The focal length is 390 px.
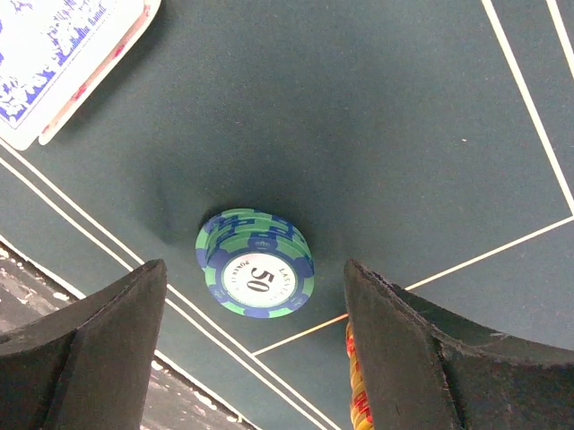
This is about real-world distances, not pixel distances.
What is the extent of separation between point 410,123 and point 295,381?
0.15 m

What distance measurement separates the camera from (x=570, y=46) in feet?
0.38

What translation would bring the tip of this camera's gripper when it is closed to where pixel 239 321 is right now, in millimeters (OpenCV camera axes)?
(-10, 22, 37)

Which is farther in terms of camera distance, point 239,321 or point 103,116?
point 239,321

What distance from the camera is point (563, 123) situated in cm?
12.7

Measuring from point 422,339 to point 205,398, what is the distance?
0.18m

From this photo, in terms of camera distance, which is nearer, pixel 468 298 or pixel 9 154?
pixel 9 154

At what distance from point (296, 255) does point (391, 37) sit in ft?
0.24

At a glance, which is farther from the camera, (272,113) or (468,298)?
(468,298)

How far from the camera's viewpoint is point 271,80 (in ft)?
0.40

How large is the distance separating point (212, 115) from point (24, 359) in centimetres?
9.1

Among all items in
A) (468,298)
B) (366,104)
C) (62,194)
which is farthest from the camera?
(468,298)

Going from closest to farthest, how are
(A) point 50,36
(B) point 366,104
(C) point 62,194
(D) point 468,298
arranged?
(A) point 50,36, (B) point 366,104, (C) point 62,194, (D) point 468,298

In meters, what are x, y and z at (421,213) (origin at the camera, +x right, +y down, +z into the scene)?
(0.049, 0.000, 0.147)

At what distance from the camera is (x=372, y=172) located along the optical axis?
138 mm

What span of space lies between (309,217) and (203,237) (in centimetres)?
4.2

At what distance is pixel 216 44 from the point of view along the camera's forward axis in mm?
115

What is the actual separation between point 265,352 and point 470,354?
14.4 cm

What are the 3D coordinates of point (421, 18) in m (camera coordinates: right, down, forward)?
(0.037, -0.055, 0.111)

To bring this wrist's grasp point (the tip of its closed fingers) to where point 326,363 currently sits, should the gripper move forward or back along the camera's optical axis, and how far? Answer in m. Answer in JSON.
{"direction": "forward", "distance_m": 0.052}

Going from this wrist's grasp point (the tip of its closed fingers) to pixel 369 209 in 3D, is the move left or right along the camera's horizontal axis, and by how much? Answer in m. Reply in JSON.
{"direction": "right", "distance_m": 0.044}

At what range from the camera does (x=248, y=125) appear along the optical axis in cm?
12.9

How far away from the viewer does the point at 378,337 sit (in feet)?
0.36

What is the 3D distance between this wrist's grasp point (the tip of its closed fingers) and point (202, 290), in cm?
3.6

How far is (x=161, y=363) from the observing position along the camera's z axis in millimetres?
206

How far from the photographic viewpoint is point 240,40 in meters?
0.12

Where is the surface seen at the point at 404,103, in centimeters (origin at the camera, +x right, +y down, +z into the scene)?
(3.6, -3.5, 12.5)
